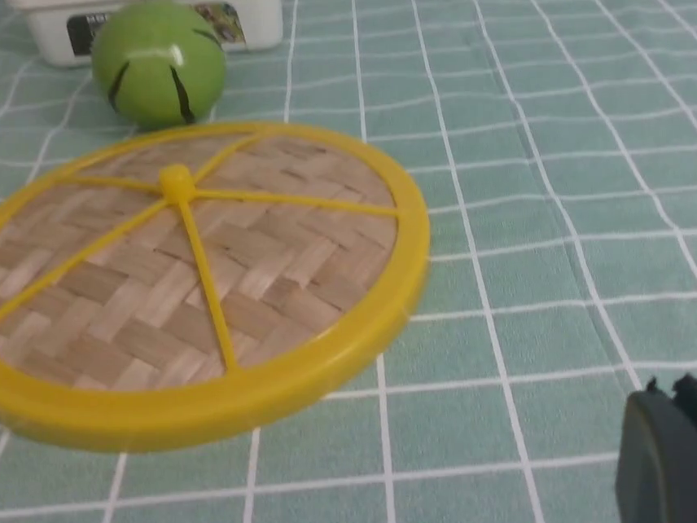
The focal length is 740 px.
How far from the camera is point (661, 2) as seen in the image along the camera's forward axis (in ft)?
1.86

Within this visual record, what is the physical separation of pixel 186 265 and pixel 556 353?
0.16 meters

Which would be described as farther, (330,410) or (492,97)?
(492,97)

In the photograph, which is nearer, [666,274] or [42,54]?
[666,274]

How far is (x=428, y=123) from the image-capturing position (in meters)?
0.45

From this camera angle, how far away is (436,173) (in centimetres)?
40.9

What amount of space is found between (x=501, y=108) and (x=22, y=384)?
0.31 meters

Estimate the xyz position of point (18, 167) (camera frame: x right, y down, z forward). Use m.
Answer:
(-0.197, -0.056, 0.455)

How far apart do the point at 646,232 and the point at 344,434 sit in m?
0.18

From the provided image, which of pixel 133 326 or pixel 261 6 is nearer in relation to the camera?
pixel 133 326

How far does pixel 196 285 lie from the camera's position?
0.31 meters

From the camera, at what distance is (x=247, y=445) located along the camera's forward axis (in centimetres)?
27.7

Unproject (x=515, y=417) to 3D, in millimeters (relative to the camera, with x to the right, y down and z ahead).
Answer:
(62, 59, 274)

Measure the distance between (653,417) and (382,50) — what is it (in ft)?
1.58

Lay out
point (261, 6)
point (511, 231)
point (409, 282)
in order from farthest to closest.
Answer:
point (261, 6) → point (511, 231) → point (409, 282)

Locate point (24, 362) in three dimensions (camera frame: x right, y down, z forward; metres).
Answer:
(-0.125, 0.039, 0.293)

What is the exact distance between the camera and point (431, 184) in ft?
1.32

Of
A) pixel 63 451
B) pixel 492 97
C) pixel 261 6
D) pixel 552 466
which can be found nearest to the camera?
pixel 552 466

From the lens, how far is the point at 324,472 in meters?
0.27

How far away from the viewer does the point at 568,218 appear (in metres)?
0.36

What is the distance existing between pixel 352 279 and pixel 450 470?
3.58 inches

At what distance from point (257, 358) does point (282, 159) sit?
0.440ft

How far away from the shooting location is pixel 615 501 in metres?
0.24
